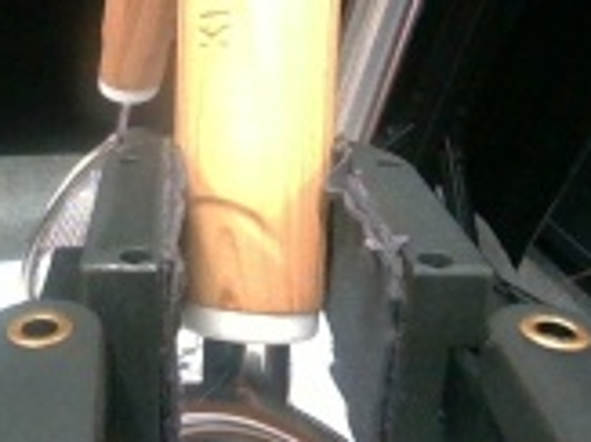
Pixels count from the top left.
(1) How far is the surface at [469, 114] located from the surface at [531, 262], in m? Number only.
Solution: 0.395
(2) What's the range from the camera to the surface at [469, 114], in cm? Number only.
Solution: 160.6
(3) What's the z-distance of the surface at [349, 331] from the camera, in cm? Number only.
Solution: 9.2
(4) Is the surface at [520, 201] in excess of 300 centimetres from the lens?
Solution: no
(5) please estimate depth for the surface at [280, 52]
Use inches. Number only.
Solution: 3.8
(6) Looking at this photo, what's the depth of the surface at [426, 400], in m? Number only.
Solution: 0.081
